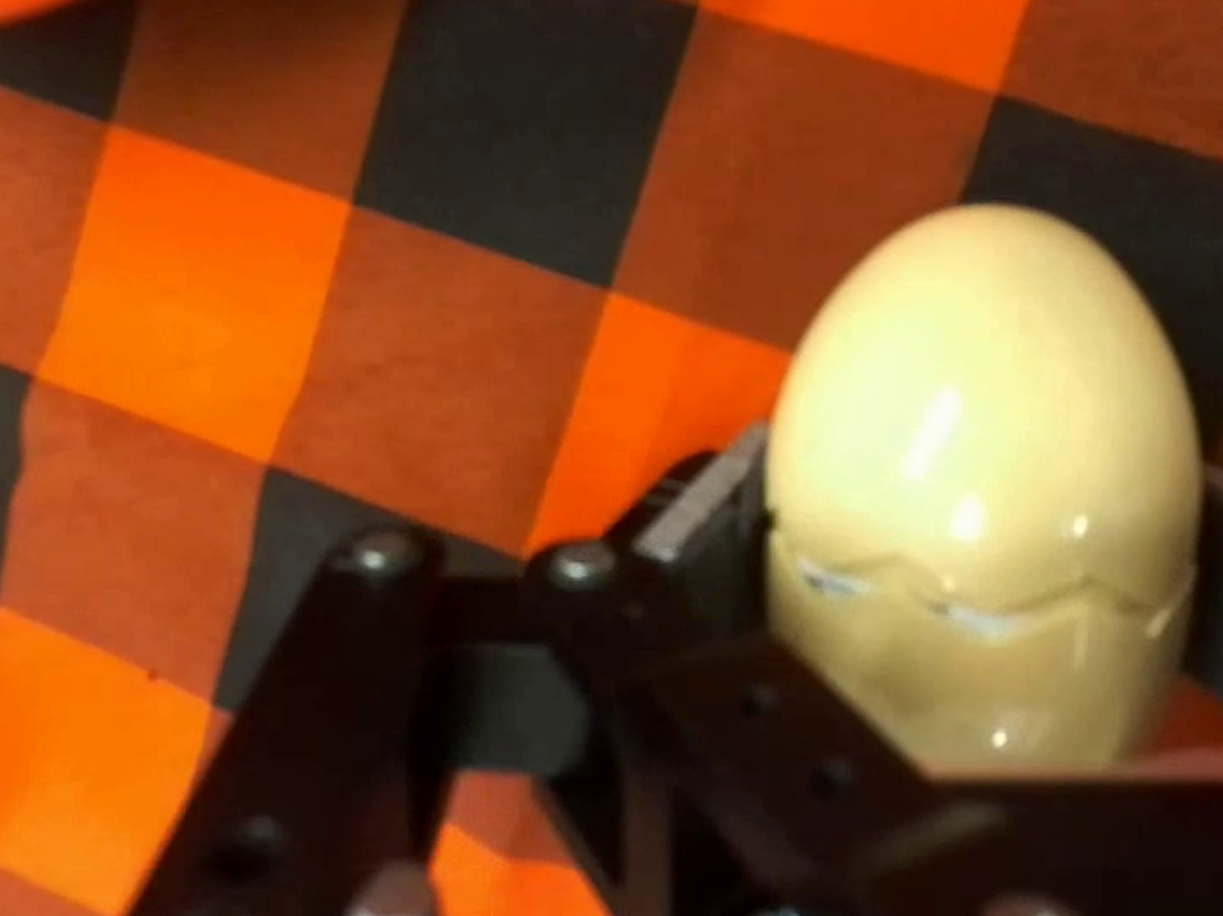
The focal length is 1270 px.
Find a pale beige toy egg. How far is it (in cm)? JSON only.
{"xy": [984, 396], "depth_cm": 13.4}
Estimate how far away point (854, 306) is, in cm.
14.7
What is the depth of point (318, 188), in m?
0.20
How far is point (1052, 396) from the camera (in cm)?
13.4
